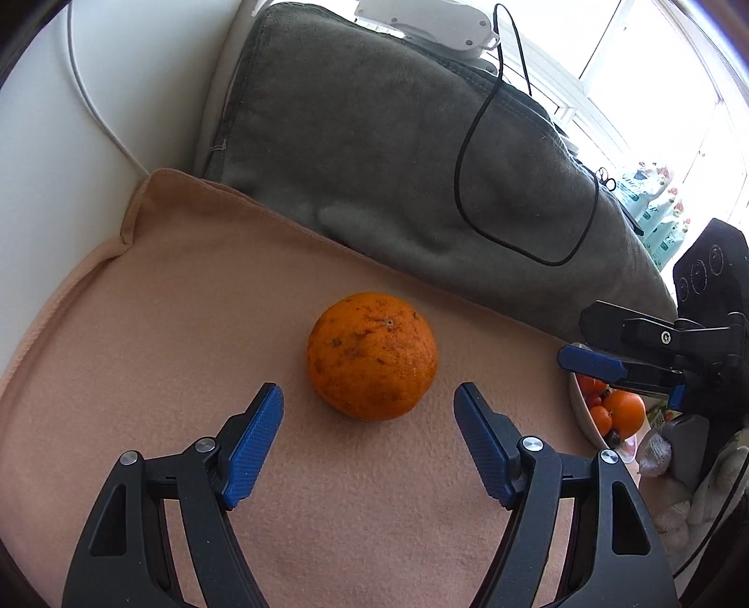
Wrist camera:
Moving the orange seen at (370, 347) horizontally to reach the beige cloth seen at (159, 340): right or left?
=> left
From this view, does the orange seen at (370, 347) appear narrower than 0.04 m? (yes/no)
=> no
